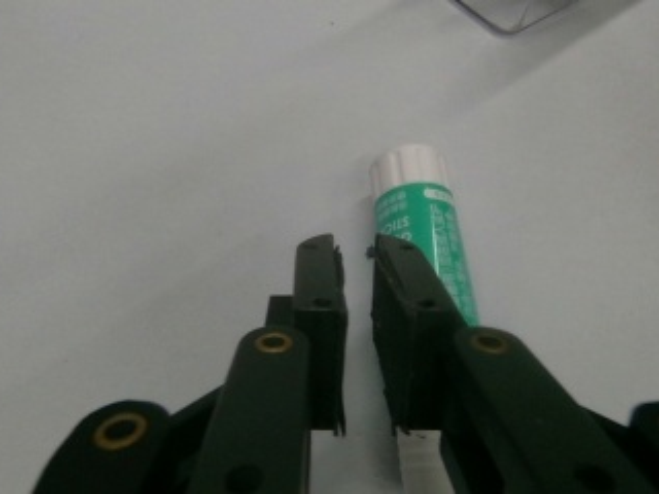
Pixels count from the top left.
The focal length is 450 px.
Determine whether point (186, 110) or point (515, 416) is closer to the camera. point (515, 416)
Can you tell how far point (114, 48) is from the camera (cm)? 18.8
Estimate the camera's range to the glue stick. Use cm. 11.2
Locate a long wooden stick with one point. Not in this picture.
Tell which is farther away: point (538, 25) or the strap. Not in this picture.
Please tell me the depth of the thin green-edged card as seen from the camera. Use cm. Not in view.
